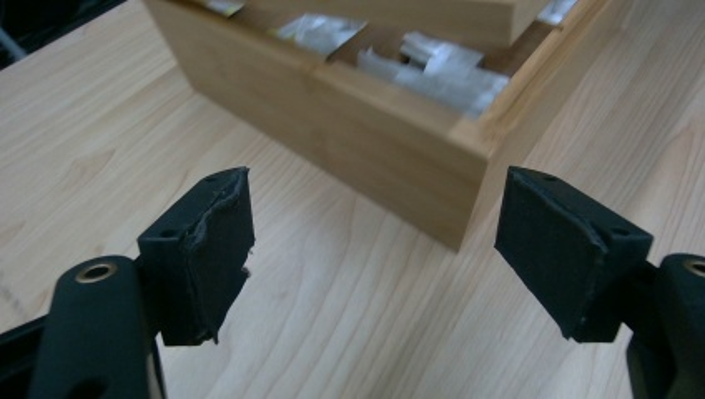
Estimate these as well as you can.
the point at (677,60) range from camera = 0.243 meters.
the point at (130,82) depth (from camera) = 0.289 meters.
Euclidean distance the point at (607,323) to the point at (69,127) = 0.334 meters.
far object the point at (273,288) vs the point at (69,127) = The point at (69,127).
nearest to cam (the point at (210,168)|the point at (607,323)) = The point at (607,323).
